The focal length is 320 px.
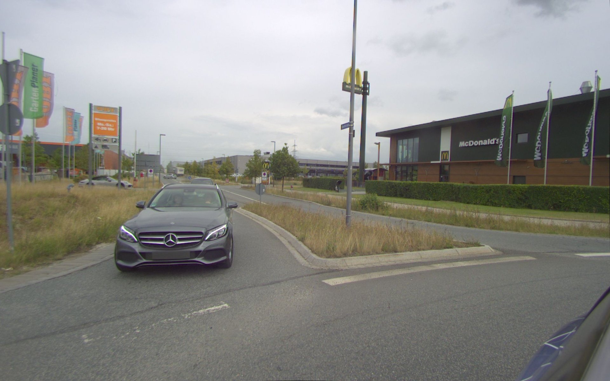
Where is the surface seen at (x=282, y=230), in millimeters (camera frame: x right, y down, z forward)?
(-540, 1240, 9449)

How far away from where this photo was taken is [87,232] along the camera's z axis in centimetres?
785

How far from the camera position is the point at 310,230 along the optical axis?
348 inches

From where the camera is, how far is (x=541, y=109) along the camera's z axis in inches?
1249

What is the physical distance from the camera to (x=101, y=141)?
27.2 meters

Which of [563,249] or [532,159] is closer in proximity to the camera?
[563,249]

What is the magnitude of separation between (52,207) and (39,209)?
405 millimetres

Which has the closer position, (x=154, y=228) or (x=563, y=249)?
(x=154, y=228)

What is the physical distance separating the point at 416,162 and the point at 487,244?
141 feet

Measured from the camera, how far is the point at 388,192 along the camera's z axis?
31818 mm

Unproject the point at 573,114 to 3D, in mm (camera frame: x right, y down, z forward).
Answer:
(25356, -6521, 29349)

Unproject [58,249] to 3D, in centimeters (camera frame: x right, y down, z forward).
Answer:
(-510, 127, 663)

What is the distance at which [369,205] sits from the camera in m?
18.5

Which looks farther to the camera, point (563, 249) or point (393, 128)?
point (393, 128)

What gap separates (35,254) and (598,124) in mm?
33539

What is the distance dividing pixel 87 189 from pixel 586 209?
3225 cm

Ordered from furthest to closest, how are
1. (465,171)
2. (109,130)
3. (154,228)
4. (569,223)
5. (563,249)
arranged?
(465,171), (109,130), (569,223), (563,249), (154,228)

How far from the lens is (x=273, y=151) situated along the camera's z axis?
3324 centimetres

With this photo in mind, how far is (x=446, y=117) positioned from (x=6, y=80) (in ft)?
141

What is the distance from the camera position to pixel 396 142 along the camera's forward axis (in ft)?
172

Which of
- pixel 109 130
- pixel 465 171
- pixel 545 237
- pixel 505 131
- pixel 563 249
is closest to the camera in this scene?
pixel 563 249

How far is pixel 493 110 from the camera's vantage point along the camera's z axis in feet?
114

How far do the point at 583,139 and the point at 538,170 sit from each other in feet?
14.9
